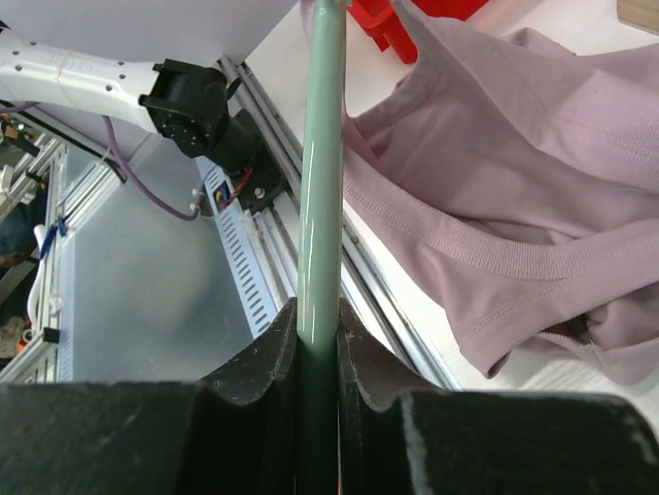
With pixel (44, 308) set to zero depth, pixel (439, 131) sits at -43 centimeters.
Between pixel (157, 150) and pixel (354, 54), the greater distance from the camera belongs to pixel (157, 150).
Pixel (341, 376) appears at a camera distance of 9 centimeters.
